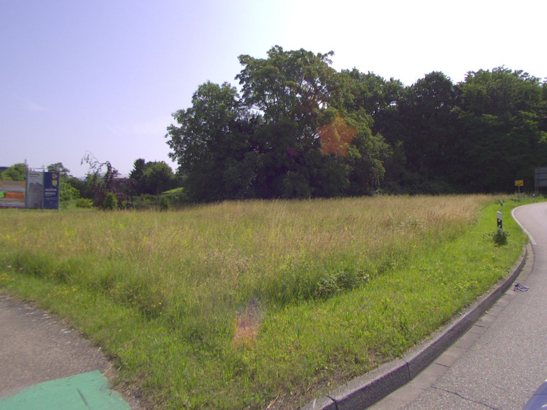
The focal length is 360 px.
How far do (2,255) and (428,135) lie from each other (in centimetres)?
6686

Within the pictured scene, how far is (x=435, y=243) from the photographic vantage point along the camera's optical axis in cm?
1012

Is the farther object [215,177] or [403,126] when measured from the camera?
[403,126]

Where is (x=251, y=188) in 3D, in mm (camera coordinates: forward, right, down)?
(42430, -2632, -1885)

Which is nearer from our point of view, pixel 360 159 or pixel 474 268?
pixel 474 268

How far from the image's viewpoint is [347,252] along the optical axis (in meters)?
6.50

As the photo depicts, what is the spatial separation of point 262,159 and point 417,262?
1359 inches

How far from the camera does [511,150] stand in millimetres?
59695

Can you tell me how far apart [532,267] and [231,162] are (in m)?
36.6

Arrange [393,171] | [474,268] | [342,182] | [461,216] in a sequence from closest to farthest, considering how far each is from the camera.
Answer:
[474,268]
[461,216]
[342,182]
[393,171]

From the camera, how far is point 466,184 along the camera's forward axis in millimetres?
62643

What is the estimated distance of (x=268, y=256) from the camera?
6.81m

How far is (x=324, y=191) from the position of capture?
42754 millimetres

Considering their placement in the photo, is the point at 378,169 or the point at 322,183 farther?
the point at 378,169

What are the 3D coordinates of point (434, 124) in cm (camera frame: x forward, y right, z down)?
(6314, 2777, -1340)

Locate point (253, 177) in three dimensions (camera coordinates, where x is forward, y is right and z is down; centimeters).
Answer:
(4175, -230, -311)

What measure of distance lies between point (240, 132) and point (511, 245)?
123ft

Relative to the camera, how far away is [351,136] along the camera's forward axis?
53.3 meters

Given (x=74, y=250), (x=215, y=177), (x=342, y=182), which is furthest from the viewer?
(x=215, y=177)

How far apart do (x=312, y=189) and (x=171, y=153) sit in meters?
18.5

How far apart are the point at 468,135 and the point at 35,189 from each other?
2579 inches

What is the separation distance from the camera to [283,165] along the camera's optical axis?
166ft

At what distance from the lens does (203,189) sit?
147 ft
